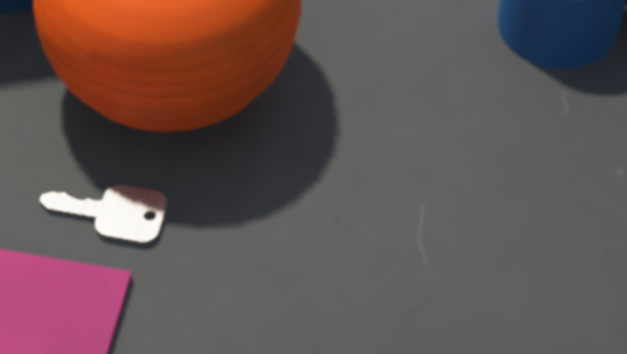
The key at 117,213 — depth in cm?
I'd estimate 57.1 cm.
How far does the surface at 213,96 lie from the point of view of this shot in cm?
I'd say 55.8 cm.
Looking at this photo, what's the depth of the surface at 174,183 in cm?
I'd say 58.2 cm.
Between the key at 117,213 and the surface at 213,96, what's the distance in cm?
Just about 4.7 cm.
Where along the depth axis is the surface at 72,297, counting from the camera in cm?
The surface at 72,297 sits about 55.2 cm away.
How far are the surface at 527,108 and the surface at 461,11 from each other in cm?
It comes to 4.5 cm.
